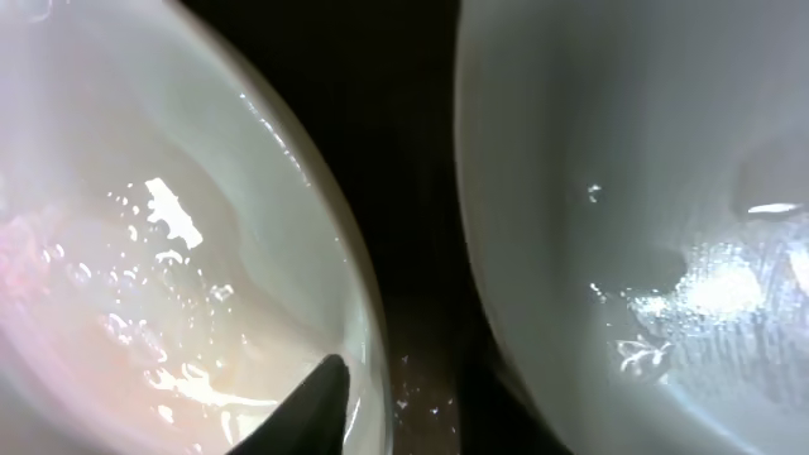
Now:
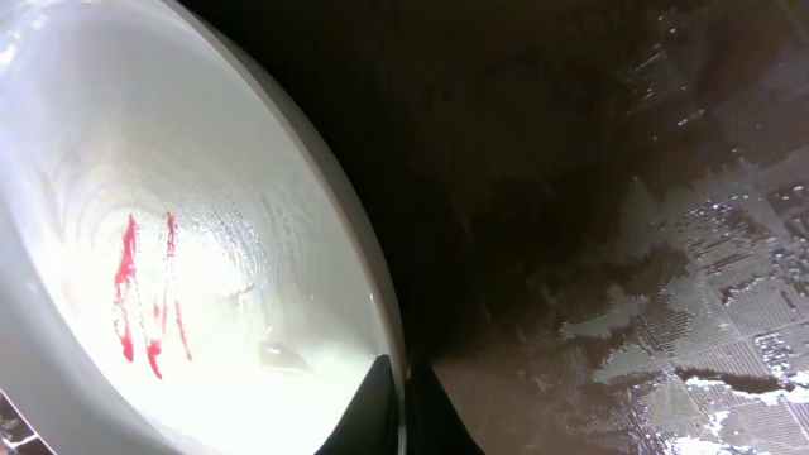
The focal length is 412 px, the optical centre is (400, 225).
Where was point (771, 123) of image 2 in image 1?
out of view
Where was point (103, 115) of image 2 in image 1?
out of view
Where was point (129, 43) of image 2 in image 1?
out of view
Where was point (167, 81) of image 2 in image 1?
out of view
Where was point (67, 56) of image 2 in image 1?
out of view
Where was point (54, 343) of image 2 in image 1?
out of view
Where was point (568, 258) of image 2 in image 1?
moved
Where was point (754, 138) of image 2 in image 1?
out of view
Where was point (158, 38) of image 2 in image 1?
out of view
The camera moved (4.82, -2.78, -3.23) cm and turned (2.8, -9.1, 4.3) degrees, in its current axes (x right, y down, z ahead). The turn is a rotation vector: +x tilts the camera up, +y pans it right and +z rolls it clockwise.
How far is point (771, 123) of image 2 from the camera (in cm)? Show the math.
Same point in image 1: out of view, so can't triangulate
Estimated depth ≈ 6.2 cm
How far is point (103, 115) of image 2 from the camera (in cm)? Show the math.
Same point in image 1: out of view, so can't triangulate
Estimated depth ≈ 12.6 cm
